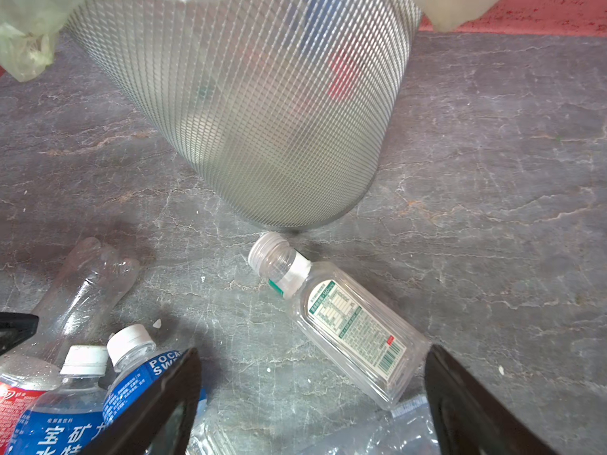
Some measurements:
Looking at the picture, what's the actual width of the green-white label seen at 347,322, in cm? Roughly 2.9 centimeters.
